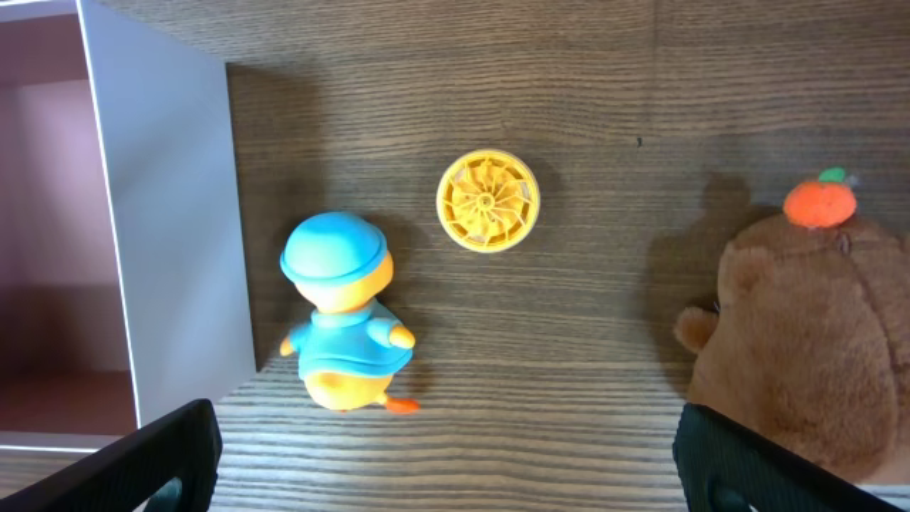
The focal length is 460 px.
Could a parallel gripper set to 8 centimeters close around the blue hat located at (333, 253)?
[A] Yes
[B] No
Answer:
[A]
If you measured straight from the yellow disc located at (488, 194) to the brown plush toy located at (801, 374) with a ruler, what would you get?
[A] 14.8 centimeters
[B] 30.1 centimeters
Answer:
[A]
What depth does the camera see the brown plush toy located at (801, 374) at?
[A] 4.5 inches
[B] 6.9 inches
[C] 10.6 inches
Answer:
[B]
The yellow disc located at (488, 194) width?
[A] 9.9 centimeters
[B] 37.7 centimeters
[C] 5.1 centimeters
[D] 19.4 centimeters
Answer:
[C]
